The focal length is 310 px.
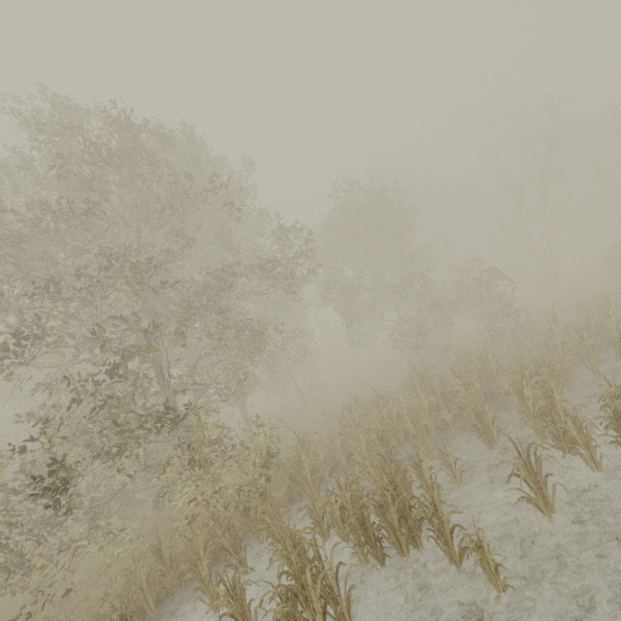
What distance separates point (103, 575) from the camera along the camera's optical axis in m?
9.70

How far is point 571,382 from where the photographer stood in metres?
9.51

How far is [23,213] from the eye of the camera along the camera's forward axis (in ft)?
28.4

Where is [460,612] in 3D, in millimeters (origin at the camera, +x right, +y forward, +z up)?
(2474, 5125, -4989)

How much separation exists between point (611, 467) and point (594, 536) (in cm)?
194

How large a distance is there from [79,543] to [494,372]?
1294 centimetres

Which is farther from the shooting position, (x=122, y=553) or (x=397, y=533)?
(x=122, y=553)

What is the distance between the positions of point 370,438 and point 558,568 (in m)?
5.61

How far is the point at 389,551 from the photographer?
6.84 metres

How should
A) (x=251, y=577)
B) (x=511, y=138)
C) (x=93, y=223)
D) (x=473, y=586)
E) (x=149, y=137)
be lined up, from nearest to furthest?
(x=473, y=586) → (x=251, y=577) → (x=149, y=137) → (x=93, y=223) → (x=511, y=138)

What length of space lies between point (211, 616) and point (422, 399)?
8.07m

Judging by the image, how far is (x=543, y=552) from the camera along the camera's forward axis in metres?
5.48

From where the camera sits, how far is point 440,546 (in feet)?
19.2

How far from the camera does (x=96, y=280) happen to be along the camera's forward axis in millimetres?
6836

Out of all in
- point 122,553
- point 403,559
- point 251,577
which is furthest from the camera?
point 251,577

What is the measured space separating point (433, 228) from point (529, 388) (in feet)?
83.9

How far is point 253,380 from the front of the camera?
14438mm

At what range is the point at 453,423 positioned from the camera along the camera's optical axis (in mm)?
9766

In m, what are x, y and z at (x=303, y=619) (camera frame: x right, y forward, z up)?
(-0.11, 4.84, -4.82)

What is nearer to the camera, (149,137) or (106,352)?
(106,352)

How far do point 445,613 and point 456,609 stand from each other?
0.19 meters

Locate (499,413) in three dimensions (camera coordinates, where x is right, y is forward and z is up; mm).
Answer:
(6197, 10195, -3393)

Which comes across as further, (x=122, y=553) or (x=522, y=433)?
(x=522, y=433)
